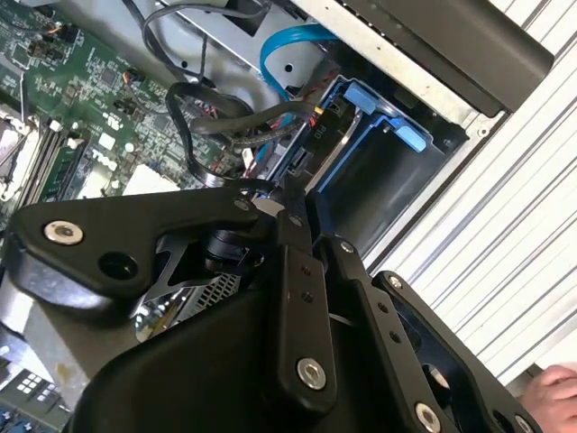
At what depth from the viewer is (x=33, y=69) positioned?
32.2cm

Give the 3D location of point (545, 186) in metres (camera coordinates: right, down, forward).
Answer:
(0.238, -0.026, 0.326)

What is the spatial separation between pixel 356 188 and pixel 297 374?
24.6 centimetres

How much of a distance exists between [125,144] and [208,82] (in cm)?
10.0

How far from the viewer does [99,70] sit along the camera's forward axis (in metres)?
0.317

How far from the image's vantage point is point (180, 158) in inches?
13.15

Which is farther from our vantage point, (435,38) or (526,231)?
(526,231)

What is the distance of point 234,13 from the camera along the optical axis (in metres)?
0.215

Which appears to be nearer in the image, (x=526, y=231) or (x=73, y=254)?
(x=73, y=254)

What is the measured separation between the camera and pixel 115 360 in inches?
2.37

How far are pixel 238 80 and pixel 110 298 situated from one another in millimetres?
284

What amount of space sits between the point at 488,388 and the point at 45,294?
10.1 cm

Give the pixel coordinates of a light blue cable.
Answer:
[293,41]

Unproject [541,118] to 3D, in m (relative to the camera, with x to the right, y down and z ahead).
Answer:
(0.222, -0.084, 0.308)

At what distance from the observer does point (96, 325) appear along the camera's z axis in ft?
0.227

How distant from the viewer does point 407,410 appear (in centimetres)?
6.5

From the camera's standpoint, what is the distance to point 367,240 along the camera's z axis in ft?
0.699

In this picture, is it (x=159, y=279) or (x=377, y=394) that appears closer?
(x=377, y=394)
